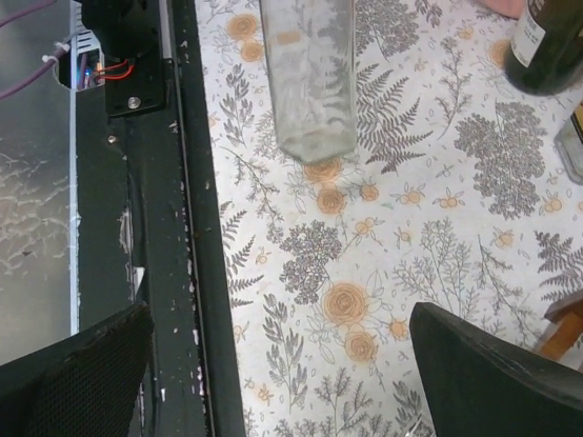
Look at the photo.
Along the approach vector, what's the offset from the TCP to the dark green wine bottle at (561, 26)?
Around 12.5 in
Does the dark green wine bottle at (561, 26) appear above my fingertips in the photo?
Yes
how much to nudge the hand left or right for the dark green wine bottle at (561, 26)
Right 9.3 in
